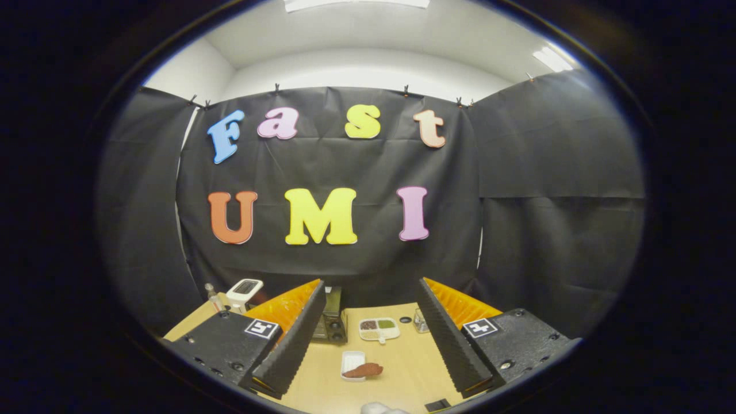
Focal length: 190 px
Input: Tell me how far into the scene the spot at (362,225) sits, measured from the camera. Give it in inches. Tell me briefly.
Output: It's roughly 34.9 inches from the lens.
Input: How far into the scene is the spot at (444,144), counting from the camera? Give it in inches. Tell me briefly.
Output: That's 36.7 inches.
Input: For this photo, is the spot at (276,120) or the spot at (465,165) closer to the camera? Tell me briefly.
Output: Pretty sure it's the spot at (276,120).
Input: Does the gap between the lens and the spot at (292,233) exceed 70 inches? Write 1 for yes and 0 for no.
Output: 0
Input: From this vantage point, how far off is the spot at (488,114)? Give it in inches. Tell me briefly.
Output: Around 30.6 inches.
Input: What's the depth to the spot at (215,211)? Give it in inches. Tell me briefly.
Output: About 28.7 inches from the camera.
